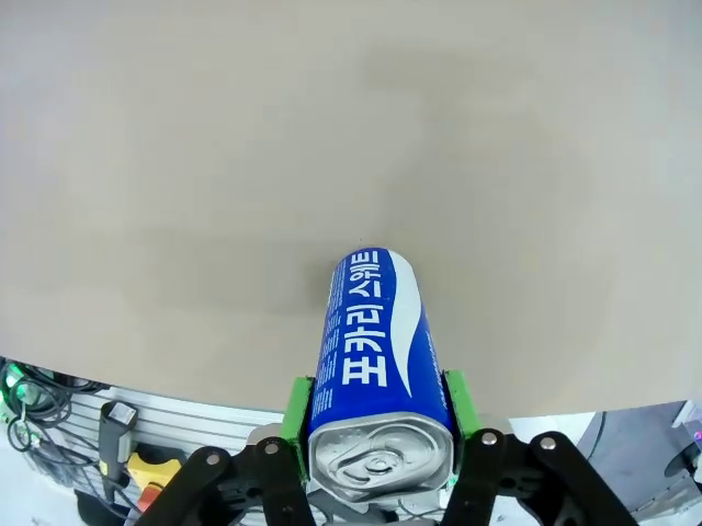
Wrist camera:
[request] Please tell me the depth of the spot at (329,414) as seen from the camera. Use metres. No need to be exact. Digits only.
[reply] 0.10
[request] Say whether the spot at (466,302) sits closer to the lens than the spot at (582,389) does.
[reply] Yes
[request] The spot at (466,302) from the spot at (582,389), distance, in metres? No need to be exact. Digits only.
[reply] 0.15
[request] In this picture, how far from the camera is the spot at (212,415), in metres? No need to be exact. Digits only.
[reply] 0.47
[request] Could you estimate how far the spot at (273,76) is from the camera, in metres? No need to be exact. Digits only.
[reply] 0.19
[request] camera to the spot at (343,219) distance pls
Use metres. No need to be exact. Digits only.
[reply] 0.22
